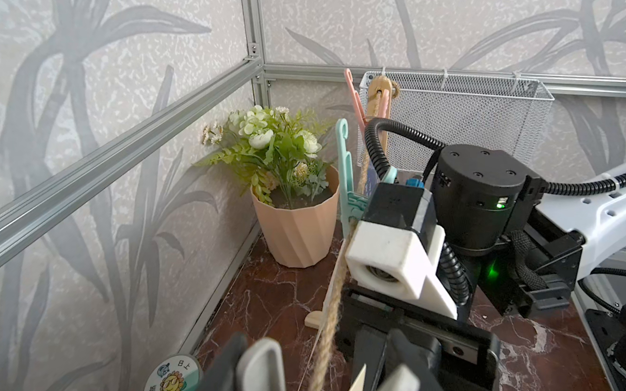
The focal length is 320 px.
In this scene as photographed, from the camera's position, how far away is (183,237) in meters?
0.608

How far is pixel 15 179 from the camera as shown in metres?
0.326

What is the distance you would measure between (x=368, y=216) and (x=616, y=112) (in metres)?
0.763

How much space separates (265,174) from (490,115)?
50.1cm

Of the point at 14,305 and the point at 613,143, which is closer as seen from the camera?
the point at 14,305

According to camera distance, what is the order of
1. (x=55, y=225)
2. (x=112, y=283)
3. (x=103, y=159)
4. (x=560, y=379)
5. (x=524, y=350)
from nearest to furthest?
(x=55, y=225)
(x=103, y=159)
(x=112, y=283)
(x=560, y=379)
(x=524, y=350)

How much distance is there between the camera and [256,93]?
77.3 centimetres

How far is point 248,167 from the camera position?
25.89 inches

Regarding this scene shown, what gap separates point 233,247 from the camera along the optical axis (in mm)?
798

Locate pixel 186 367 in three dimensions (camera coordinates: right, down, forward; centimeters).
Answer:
(-19.1, 24.0, 50.4)

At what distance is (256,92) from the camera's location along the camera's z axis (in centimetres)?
77.1

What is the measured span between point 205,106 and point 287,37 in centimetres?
28.2

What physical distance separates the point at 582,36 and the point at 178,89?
74.8 cm

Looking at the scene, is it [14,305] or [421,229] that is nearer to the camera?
[421,229]

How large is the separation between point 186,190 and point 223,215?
0.493ft

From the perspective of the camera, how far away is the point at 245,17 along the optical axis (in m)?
0.685

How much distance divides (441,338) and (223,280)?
62.8 cm

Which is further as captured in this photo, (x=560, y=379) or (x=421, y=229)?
(x=560, y=379)

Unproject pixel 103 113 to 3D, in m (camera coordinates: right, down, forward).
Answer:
(-0.272, -0.102, 0.408)

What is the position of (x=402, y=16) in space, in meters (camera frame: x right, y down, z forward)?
(0.187, -0.352, 0.629)

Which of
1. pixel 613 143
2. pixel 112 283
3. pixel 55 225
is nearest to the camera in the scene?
pixel 55 225

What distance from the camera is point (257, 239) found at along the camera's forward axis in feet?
2.746

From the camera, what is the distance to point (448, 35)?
625 millimetres
